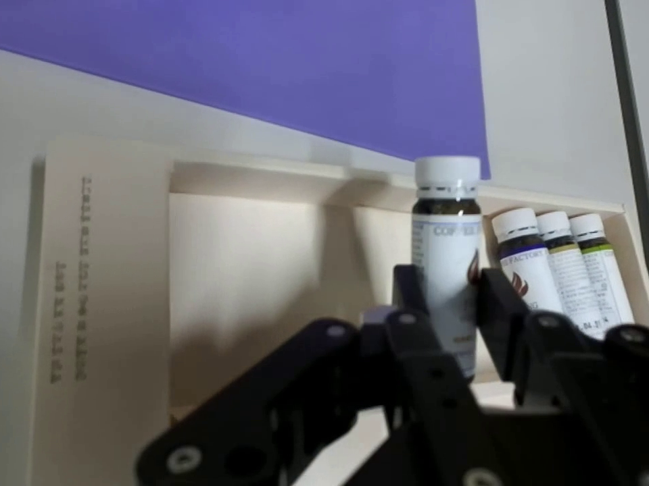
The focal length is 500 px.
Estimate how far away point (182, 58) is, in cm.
21.6
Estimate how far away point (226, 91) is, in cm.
22.1
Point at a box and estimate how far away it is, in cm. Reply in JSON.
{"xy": [210, 247], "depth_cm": 19.3}
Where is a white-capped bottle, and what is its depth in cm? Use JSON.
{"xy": [567, 265], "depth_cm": 26.6}
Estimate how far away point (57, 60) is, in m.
0.192
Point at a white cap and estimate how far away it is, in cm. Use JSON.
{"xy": [513, 223], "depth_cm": 25.3}
